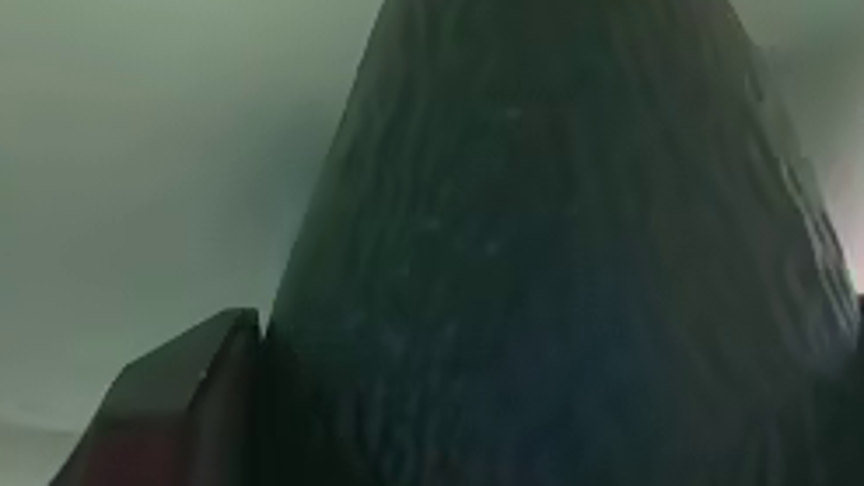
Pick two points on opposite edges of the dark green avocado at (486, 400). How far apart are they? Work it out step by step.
Actual span: about 4.9 cm
Endpoints: (257, 400), (855, 400)
Span in pixels = 855 - 257 = 598 px
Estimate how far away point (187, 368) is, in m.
0.110
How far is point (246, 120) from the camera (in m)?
0.160
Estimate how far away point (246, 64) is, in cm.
15.8
